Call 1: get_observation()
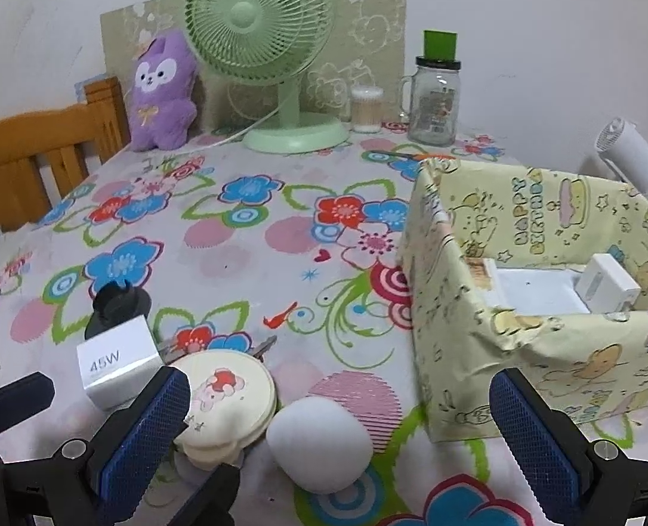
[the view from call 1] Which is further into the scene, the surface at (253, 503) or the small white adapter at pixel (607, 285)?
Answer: the small white adapter at pixel (607, 285)
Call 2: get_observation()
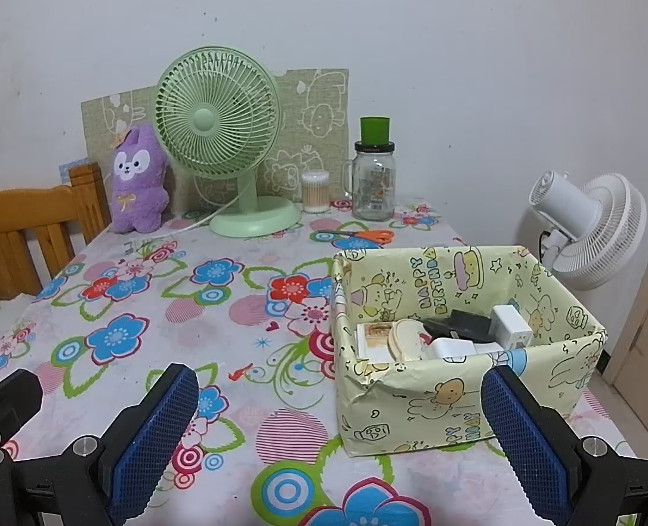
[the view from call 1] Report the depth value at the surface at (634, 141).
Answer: approximately 47.8 cm
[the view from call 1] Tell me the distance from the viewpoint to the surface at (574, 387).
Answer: approximately 13.5 cm
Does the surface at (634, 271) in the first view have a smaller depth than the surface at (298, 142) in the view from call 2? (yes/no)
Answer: yes
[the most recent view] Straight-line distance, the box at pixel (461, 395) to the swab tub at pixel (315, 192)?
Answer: approximately 55.7 cm
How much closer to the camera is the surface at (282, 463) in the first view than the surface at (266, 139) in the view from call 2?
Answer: 37.3 cm
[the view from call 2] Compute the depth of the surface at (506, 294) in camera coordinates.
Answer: approximately 35.1 cm
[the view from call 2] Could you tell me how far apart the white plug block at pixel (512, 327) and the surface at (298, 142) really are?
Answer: approximately 57.8 cm
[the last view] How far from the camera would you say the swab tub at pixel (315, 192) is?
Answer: approximately 70.9 cm
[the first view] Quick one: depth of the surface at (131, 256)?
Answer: approximately 32.9 cm
